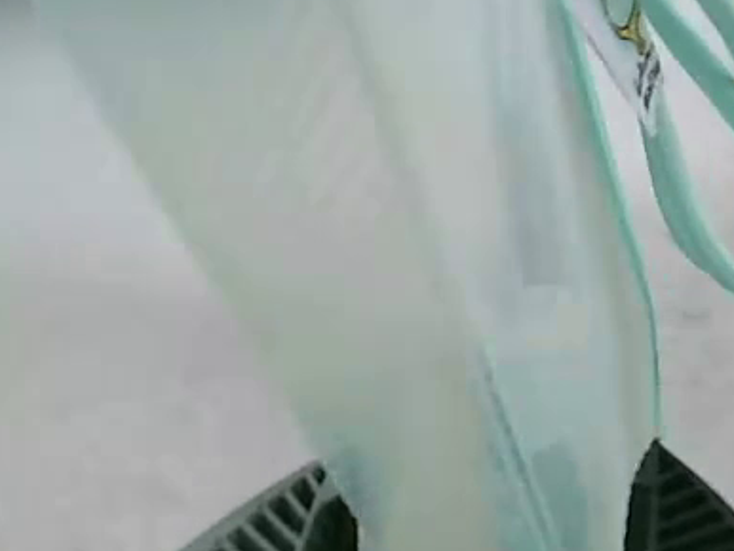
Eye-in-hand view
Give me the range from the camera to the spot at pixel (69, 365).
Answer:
27.3 cm.
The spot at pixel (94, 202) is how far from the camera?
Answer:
32.2 cm.
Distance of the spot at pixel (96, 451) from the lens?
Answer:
25.0 cm.
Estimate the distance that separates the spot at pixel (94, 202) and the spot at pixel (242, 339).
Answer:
9.3 cm.
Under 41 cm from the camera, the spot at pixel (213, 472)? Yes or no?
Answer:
Yes.
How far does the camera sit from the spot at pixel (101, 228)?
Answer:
31.2 cm.
